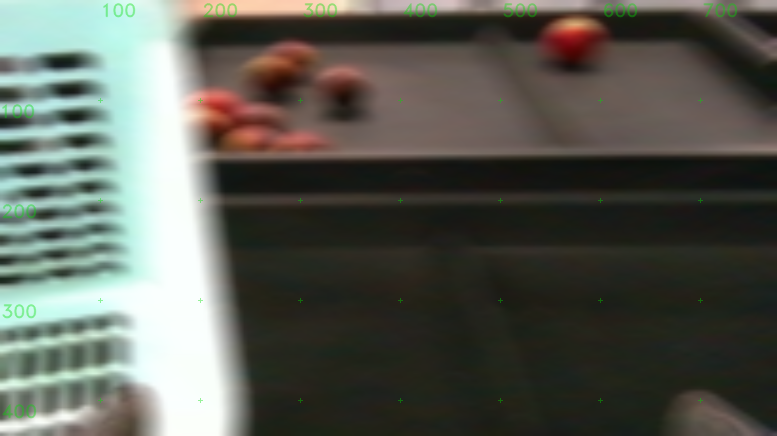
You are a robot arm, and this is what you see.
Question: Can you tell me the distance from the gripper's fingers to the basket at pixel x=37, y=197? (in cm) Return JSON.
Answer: {"result_cm": 33.9}

